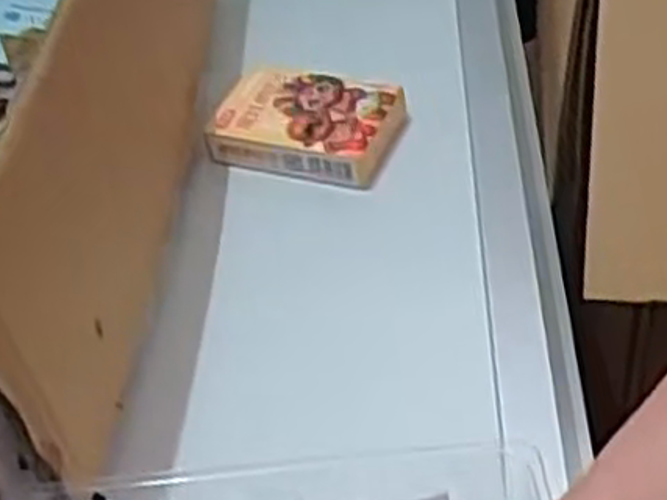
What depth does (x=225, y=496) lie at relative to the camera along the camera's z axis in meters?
0.682

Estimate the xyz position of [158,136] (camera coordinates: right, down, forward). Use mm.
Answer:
(-82, -53, 536)

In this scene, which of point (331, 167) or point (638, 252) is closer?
point (638, 252)

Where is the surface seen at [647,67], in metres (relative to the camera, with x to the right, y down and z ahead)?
(0.140, -0.081, 0.498)

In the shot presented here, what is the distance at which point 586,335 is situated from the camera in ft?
2.148

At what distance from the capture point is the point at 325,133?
1.930ft

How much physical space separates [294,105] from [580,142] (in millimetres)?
156

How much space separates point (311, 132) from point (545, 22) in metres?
0.475

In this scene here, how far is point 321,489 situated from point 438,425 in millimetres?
83

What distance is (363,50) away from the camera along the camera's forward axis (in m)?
0.754

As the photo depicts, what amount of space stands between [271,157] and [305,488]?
8.69 inches

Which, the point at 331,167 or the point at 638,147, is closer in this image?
the point at 638,147

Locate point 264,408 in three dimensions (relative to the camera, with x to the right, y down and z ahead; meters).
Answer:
(-0.041, 0.095, 0.676)

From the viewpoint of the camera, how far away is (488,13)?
927mm

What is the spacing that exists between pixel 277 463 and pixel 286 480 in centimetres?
1.3

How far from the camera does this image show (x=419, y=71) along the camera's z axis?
2.319ft

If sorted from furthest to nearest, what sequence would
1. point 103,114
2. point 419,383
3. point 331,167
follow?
1. point 419,383
2. point 331,167
3. point 103,114

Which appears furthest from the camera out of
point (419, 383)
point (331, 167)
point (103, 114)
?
point (419, 383)

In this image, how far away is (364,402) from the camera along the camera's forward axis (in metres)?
0.685

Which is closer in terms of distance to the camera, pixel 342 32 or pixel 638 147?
pixel 638 147

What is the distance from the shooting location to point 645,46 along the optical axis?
49.5cm

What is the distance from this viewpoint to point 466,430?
0.702 metres

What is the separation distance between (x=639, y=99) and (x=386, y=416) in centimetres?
27.4
